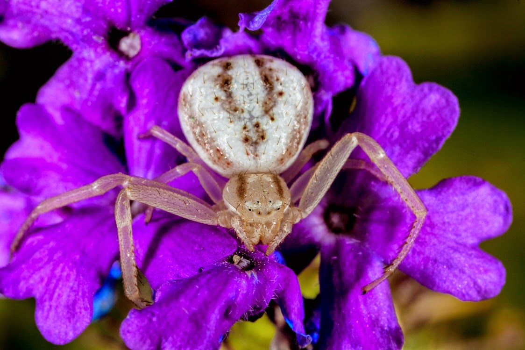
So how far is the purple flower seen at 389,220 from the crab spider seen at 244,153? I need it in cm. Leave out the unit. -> 0.7
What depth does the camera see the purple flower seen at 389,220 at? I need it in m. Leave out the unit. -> 0.035
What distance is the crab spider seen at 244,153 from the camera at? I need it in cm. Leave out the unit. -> 3.6
